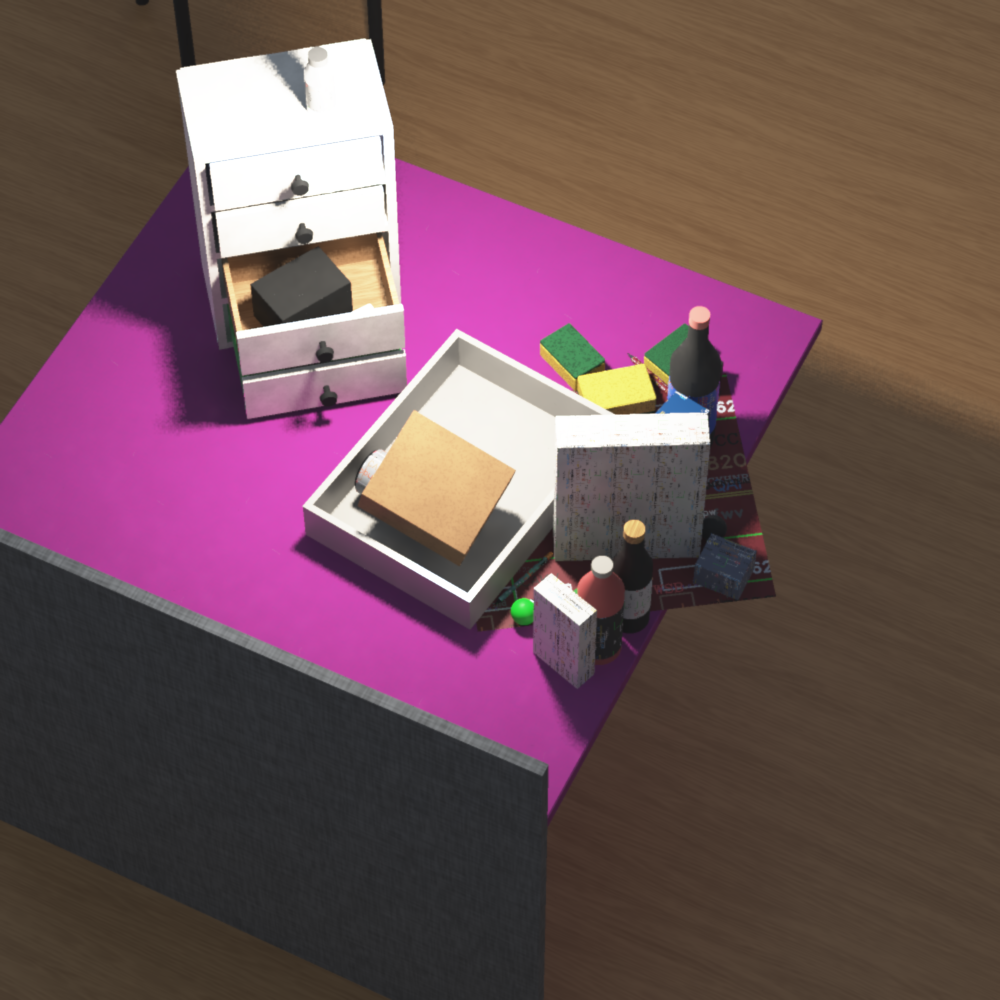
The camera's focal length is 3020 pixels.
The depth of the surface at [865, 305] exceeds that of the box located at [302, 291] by 1.20 meters.
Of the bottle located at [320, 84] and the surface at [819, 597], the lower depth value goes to the bottle located at [320, 84].
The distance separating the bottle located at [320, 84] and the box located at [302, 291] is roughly 0.35 meters.
